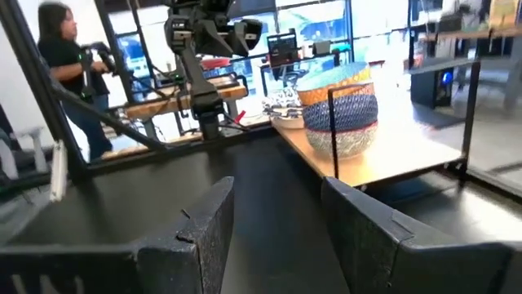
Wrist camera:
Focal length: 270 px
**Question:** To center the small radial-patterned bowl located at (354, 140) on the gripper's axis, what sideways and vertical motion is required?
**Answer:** Move 0.139 metres to the right and 0.079 metres down.

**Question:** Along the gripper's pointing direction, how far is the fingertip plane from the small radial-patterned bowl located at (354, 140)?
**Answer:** Roughly 0.295 metres ahead of the tips.

